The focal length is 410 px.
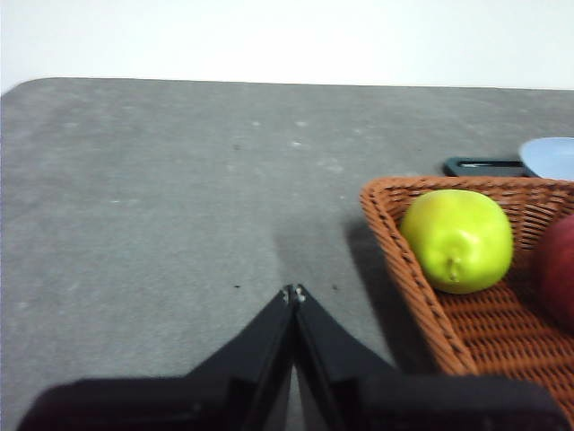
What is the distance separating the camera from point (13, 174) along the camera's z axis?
0.423 metres

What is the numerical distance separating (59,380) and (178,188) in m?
0.222

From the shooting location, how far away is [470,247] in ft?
0.811

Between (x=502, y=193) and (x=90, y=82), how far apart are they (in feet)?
2.161

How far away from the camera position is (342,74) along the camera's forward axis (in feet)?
2.482

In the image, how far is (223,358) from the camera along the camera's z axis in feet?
0.280

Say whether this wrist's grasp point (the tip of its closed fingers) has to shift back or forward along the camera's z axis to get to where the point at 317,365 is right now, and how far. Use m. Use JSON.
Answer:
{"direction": "back", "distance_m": 0.049}

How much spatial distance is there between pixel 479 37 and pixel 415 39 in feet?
0.394

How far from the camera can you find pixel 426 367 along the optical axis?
25.6 centimetres

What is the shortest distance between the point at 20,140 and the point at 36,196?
14.7cm

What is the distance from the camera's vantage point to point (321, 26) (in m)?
0.705

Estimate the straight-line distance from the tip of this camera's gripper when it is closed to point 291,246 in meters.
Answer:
0.218

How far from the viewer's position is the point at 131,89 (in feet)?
2.202

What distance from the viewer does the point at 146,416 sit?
0.170 ft

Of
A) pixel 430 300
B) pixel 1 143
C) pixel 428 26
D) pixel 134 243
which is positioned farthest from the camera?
pixel 428 26

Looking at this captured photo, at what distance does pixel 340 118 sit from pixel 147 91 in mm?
320

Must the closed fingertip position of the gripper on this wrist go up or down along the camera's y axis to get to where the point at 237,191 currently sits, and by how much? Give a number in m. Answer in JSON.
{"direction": "up", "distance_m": 0.052}

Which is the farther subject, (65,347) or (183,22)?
(183,22)

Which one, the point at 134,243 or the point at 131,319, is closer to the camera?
the point at 131,319

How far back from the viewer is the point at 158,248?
33.8 centimetres

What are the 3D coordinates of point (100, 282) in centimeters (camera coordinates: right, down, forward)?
(-14.2, 4.9, 30.1)

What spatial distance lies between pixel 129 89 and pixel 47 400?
70.0 centimetres

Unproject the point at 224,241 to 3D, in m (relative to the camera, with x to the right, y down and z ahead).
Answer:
(-0.060, 0.022, 0.351)

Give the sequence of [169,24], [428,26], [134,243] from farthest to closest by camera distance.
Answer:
[428,26]
[169,24]
[134,243]

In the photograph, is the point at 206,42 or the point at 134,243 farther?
the point at 206,42

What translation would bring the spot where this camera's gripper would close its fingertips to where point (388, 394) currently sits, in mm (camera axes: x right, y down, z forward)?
(13, -3, -79)

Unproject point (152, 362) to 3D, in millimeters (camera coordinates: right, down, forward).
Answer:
(-86, 89, 248)
